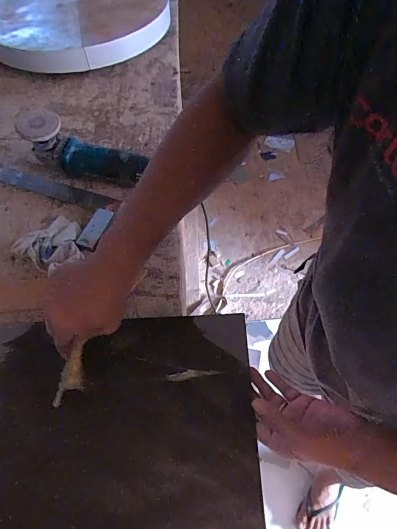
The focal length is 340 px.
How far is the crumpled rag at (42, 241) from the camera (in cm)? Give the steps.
Endpoints: (16, 258), (79, 224)
True size ≈ 13.0 cm
Size in pixels = √((79 - 16)² + (258 - 224)²) = 72 px
Distance = focal length · true size / size in pixels = 340 · 13.0 / 72 = 61.4 cm
